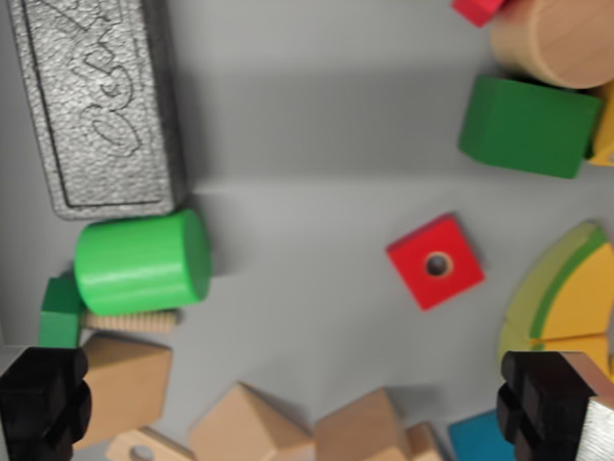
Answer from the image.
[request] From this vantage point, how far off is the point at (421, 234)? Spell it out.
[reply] Twenty-four centimetres
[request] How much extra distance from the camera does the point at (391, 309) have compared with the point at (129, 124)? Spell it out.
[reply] Six centimetres
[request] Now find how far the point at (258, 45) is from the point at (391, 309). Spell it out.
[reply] Fourteen centimetres
